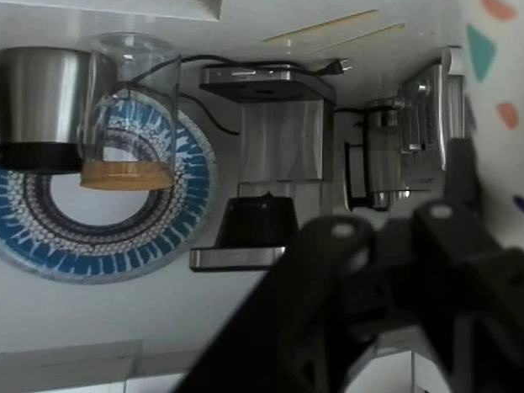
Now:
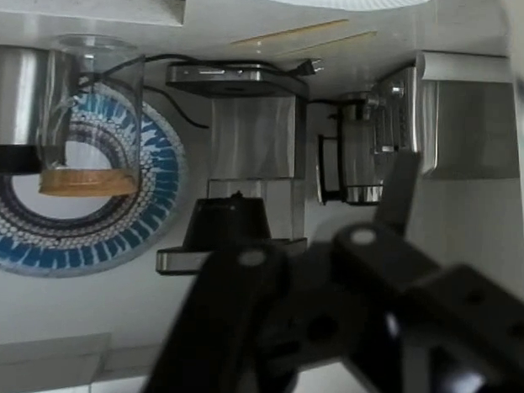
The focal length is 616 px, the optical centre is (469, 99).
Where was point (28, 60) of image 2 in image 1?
[70, 61]
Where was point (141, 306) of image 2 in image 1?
[172, 313]
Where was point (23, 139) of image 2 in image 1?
[64, 137]
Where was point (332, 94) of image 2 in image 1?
[358, 102]
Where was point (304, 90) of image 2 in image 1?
[332, 95]
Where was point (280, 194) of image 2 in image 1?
[309, 196]
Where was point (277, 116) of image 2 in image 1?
[305, 118]
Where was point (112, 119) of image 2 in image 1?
[147, 125]
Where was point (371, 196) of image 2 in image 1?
[397, 201]
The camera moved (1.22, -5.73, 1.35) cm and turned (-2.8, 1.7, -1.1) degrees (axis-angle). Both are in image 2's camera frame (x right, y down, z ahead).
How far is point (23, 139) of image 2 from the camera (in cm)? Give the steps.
In image 1: (64, 137)
Lens distortion: small
With the camera's turn undone = (64, 137) rotated by (2.8, -1.7, 1.1) degrees = (38, 99)
Parallax in y = 99 - 139 = -40 px
Pixels from centre = 99 - 99 = 0 px
Depth = (focal length * move down - pixels from centre * move ahead) / parallax = (616 * (-5.73) - 0 * 1.35) / (-40) = (-3529.68 - 0) / (-40) = -3529.68 / (-40) = 88.2 cm
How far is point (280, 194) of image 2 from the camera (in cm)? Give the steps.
In image 1: (309, 196)
Lens distortion: small
With the camera's turn undone = (309, 196) rotated by (2.8, -1.7, 1.1) degrees = (289, 163)
Parallax in y = 163 - 194 = -31 px
Pixels from centre = 163 - 99 = 64 px
Depth = (focal length * move down - pixels from centre * move ahead) / parallax = (616 * (-5.73) - 64 * 1.35) / (-31) = (-3529.68 - 86.4) / (-31) = -3616.08 / (-31) = 116.6 cm
